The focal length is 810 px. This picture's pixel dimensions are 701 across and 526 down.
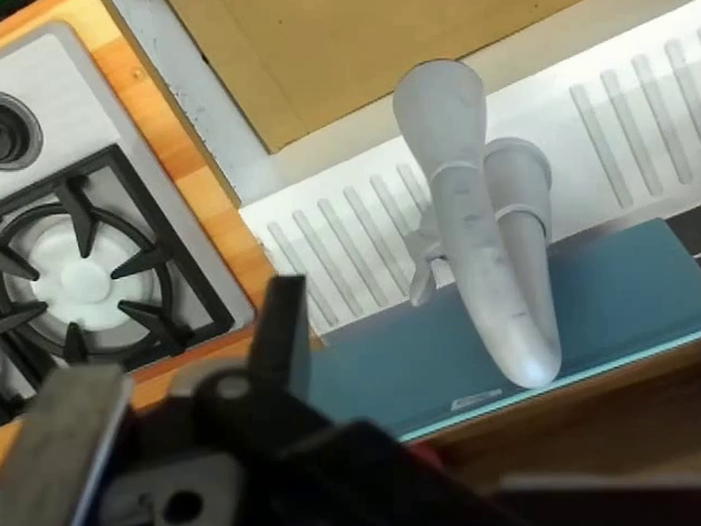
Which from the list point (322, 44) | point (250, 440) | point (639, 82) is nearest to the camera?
point (250, 440)

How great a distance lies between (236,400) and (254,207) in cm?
40.9

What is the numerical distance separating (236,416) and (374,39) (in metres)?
0.469

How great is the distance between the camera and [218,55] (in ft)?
1.818

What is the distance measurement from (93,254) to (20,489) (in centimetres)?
43.4

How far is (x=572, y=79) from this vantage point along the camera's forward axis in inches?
17.52

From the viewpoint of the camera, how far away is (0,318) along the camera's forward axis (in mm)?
535

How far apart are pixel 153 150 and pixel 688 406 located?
338 millimetres

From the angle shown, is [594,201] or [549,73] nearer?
[549,73]

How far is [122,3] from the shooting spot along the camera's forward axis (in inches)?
18.84

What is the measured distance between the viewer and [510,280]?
269 mm

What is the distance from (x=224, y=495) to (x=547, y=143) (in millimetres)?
395

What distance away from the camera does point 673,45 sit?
0.427 metres

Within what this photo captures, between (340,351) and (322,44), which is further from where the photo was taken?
(322,44)

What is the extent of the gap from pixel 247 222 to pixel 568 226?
7.90 inches

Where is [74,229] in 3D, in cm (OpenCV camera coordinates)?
(-16.8, -2.1, 50.3)

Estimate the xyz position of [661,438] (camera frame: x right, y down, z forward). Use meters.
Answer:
(0.159, 0.089, 0.411)

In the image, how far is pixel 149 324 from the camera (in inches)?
20.43

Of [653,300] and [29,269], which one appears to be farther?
[29,269]

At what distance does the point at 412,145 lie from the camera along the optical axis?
0.305 m

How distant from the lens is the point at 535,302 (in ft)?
1.074

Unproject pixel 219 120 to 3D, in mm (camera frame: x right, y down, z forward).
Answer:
(-87, -96, 542)

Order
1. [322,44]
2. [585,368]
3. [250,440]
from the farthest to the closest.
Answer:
[322,44]
[585,368]
[250,440]
